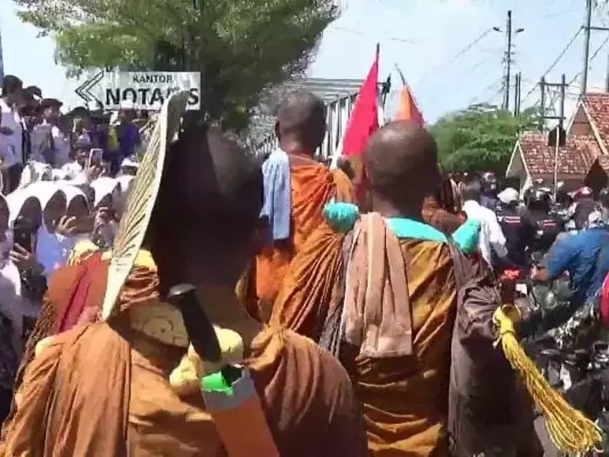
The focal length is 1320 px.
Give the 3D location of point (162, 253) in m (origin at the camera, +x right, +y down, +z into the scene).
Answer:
(-0.25, 0.04, 2.32)

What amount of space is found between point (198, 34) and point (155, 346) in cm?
2467

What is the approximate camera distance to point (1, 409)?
5.56 m

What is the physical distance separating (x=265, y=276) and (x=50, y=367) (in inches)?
109

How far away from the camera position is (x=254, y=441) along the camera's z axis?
2.24 m

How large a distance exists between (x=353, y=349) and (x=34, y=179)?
6.28m

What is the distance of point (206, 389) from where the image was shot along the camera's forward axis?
7.23 ft

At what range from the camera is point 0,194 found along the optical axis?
6247 mm

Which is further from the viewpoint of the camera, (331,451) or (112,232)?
(112,232)

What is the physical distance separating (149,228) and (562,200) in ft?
69.6

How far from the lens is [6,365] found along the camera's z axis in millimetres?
5719

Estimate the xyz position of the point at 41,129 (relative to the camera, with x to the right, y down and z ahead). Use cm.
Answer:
(-272, -102, 1366)

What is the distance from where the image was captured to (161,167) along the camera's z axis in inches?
84.6

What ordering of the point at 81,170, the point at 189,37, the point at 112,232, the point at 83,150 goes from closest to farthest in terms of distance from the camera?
the point at 112,232, the point at 81,170, the point at 83,150, the point at 189,37

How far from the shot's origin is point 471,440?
13.1 feet

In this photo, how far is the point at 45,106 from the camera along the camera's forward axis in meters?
14.3

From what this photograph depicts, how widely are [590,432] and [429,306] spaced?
2.56 feet

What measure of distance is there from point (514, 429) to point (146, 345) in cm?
195

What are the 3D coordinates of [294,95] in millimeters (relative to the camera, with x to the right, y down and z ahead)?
(-45, -588, 5848)

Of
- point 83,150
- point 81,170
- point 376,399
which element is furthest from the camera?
point 83,150

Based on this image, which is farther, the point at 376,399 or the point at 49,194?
the point at 49,194

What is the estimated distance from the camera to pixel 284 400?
236 cm

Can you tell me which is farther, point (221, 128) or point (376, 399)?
point (376, 399)
